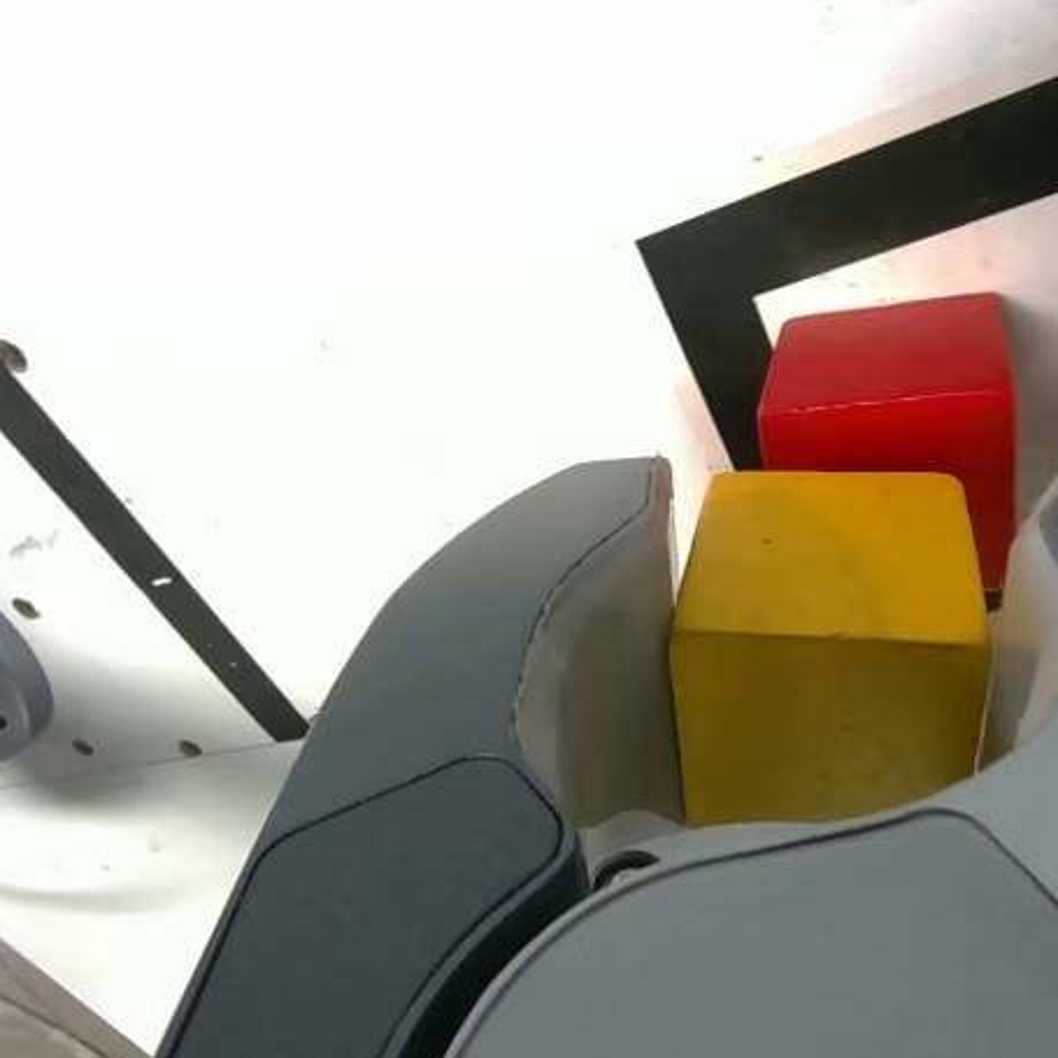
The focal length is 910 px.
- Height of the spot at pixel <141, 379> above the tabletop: 0.0 centimetres
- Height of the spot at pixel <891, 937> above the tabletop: 14.1 centimetres
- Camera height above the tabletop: 17.4 centimetres
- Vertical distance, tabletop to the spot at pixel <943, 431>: 4.2 centimetres
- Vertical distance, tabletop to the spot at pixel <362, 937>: 14.5 centimetres
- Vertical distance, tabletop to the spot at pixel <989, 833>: 13.2 centimetres
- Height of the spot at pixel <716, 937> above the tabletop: 14.2 centimetres
